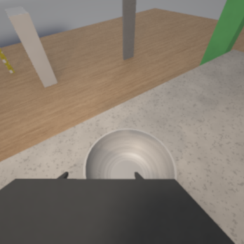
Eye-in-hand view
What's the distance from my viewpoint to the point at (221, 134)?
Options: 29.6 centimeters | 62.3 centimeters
29.6 centimeters
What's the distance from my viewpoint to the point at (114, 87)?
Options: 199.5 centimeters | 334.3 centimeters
199.5 centimeters
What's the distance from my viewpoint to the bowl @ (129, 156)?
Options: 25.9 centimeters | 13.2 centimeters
25.9 centimeters
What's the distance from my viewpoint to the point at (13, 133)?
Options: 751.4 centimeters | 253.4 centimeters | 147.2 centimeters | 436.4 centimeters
147.2 centimeters
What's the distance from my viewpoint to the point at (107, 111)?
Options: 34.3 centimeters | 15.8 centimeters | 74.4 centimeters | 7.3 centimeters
34.3 centimeters
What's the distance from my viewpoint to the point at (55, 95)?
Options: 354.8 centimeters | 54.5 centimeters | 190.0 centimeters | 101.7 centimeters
190.0 centimeters
